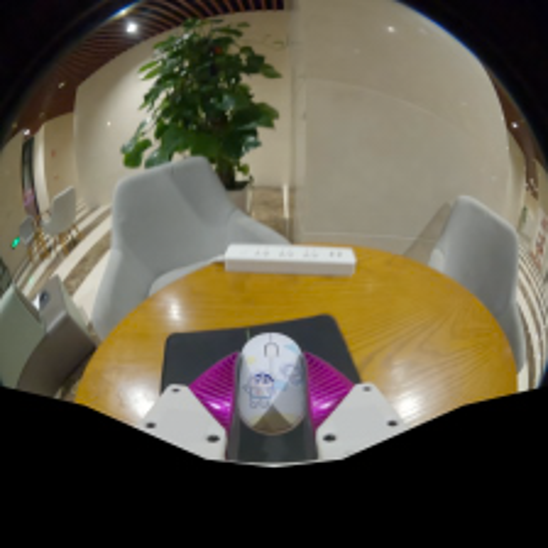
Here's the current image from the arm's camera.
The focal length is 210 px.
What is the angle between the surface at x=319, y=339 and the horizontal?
Approx. 1 deg.
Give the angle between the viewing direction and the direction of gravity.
Approx. 51 deg.
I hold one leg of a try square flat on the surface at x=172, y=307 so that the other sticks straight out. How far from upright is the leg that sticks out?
Approx. 0 deg.
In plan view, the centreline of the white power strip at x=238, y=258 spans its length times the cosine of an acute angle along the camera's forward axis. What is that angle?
Approx. 88 deg.
